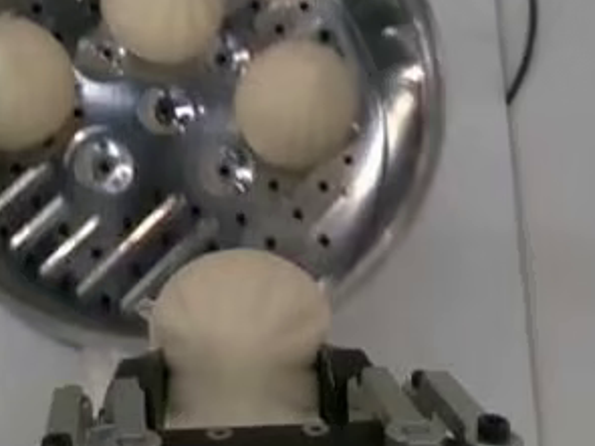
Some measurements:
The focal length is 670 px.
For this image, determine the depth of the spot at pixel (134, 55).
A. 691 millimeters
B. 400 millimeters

B. 400 millimeters

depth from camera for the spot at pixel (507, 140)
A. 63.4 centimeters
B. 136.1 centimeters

A. 63.4 centimeters

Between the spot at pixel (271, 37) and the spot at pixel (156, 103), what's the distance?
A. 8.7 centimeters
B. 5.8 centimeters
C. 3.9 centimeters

A. 8.7 centimeters

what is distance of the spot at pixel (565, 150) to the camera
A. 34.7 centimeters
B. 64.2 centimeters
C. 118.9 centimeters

B. 64.2 centimeters

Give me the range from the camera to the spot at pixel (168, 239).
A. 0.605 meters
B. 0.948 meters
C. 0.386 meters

C. 0.386 meters

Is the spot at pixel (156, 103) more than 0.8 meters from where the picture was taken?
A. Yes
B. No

B. No

